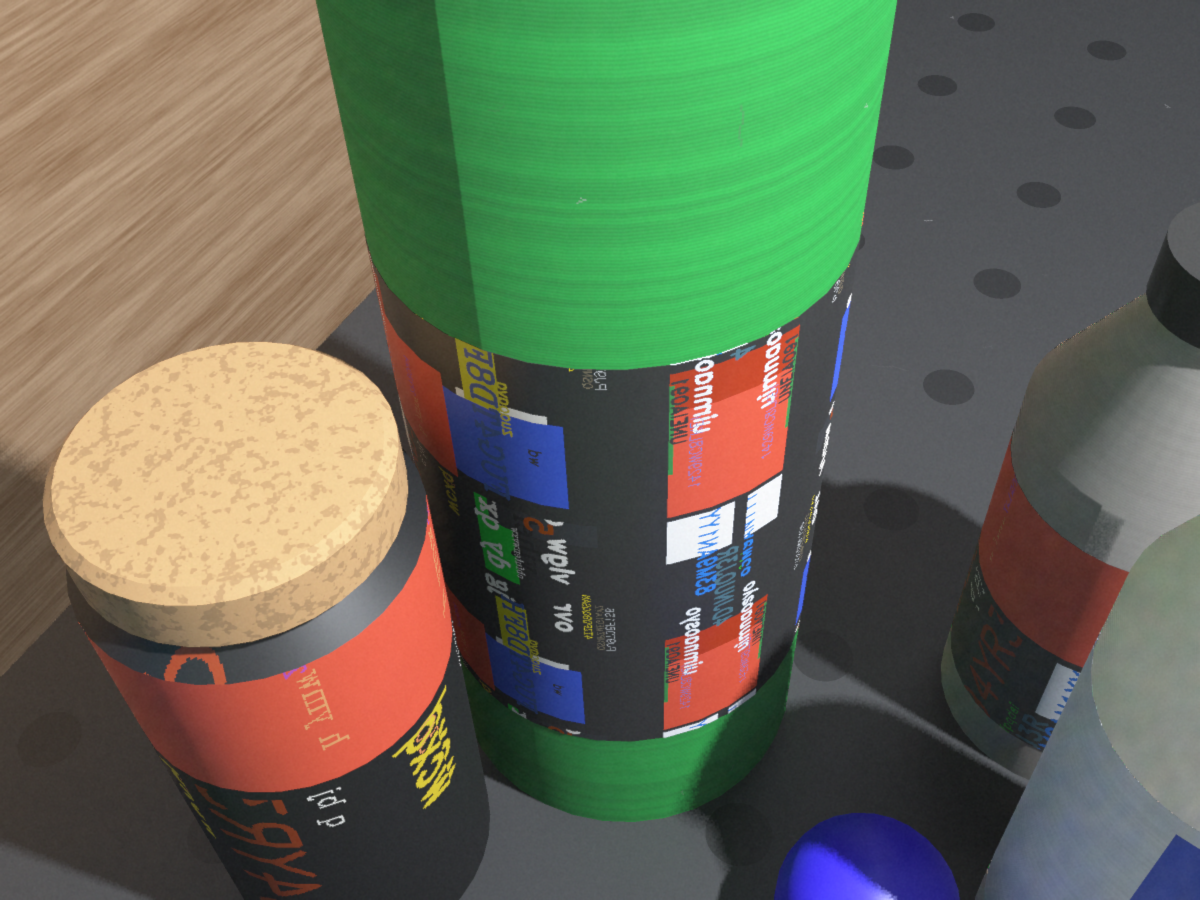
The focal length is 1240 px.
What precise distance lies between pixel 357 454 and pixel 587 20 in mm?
82

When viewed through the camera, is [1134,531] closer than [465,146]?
No

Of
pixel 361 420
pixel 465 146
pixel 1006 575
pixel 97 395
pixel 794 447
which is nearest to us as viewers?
pixel 465 146

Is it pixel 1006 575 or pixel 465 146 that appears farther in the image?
pixel 1006 575

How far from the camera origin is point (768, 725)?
307mm

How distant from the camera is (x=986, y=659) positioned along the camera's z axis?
297 mm

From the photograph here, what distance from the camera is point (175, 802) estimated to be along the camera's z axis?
31.4 cm

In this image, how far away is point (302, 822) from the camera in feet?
0.761

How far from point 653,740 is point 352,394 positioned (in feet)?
0.375

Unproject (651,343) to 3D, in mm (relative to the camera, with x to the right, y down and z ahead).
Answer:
(8, -16, 188)

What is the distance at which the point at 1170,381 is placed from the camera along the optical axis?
0.752 ft

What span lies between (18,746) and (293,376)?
175mm

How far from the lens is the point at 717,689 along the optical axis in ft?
0.887

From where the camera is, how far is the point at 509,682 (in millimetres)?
274

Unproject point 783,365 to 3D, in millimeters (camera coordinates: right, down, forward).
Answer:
(30, -14, 205)

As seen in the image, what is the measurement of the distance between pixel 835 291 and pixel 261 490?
0.098 m

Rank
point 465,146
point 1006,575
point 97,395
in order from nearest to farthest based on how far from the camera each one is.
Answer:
point 465,146 → point 1006,575 → point 97,395

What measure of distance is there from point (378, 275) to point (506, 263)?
39 millimetres

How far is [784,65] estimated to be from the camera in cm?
16.0

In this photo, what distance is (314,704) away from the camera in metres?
0.206

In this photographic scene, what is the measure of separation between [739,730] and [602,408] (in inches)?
4.83

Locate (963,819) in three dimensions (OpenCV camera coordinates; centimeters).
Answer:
(8.9, 9.0, 30.5)

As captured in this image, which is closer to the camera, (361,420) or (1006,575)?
(361,420)
